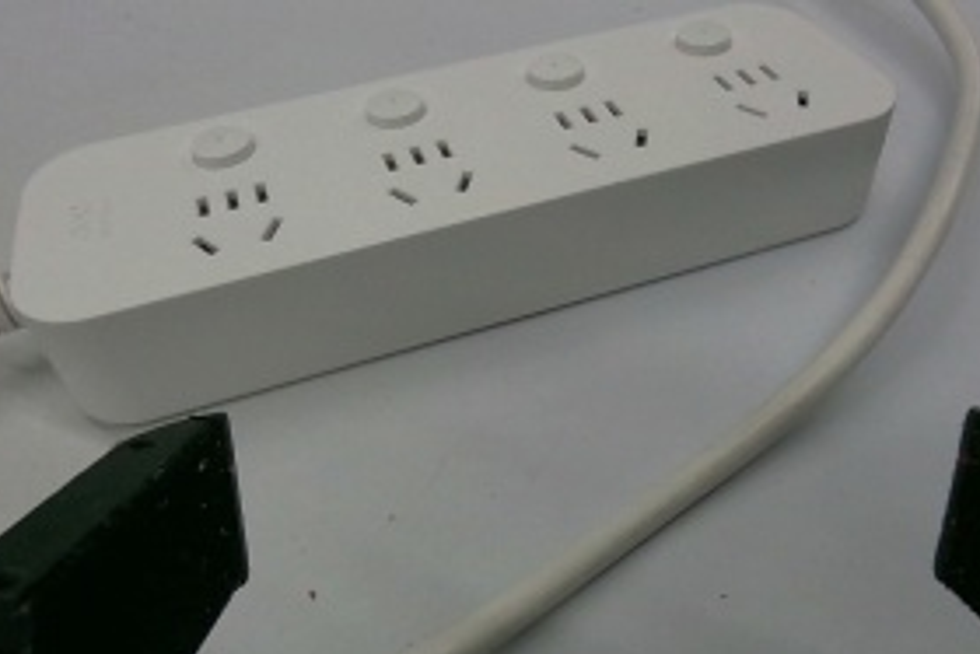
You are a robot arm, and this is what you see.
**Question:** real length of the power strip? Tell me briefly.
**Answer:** It's 20cm long.

